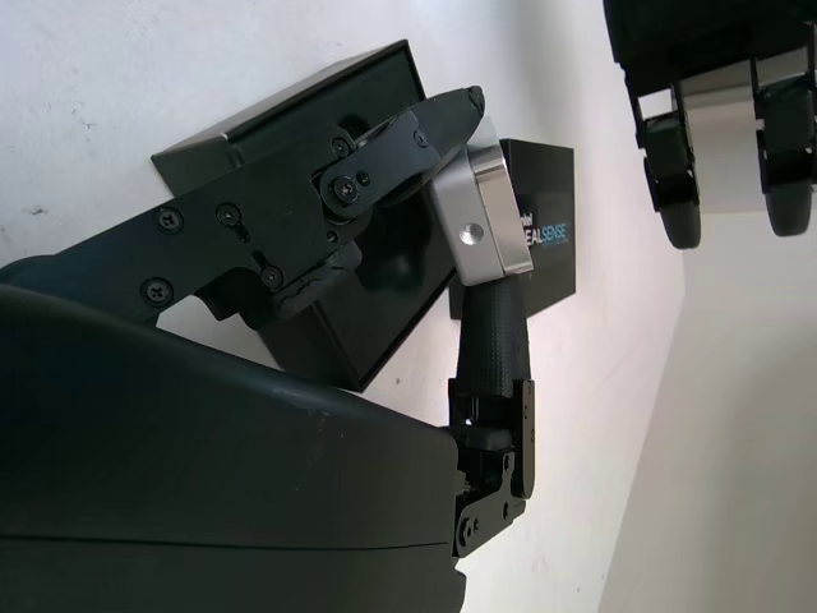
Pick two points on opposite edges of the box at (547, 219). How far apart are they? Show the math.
Real size ≈ 9.1 cm
Endpoints: (536, 145), (559, 300)
Size in pixels = √((559 - 536)² + (300 - 145)²) = 157 px
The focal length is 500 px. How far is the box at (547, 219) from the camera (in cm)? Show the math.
Depth = focal length × real size / size in pixels = 500 × 9.1 / 157 = 29.0 cm
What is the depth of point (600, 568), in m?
0.548
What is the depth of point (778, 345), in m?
0.957
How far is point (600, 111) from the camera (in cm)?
43.8
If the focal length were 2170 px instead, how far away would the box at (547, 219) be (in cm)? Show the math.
Depth = focal length × real size / size in pixels = 2170 × 9.1 / 157 = 125.8 cm
